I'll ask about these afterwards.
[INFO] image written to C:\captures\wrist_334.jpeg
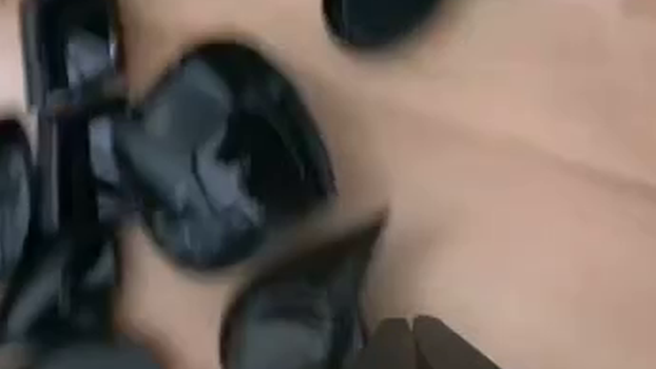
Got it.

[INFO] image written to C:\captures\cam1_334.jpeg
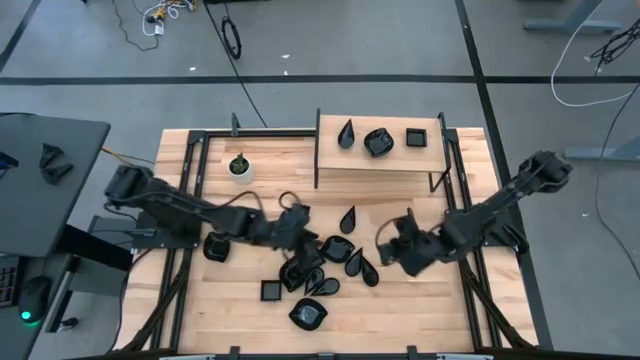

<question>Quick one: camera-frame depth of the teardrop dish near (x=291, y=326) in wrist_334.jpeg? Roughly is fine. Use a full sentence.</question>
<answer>The estimated depth of the teardrop dish near (x=291, y=326) in wrist_334.jpeg from the camera is 21 cm.</answer>
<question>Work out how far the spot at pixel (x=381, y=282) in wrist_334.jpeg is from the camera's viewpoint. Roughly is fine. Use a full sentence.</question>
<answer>From where the picture was taken, the spot at pixel (x=381, y=282) in wrist_334.jpeg is about 21 cm away.</answer>
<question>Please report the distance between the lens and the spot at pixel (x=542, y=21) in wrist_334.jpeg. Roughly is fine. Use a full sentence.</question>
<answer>In camera coordinates, the spot at pixel (x=542, y=21) in wrist_334.jpeg has a depth of 20 cm.</answer>
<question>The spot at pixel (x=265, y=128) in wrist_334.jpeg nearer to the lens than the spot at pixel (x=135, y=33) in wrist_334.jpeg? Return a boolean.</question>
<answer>True</answer>
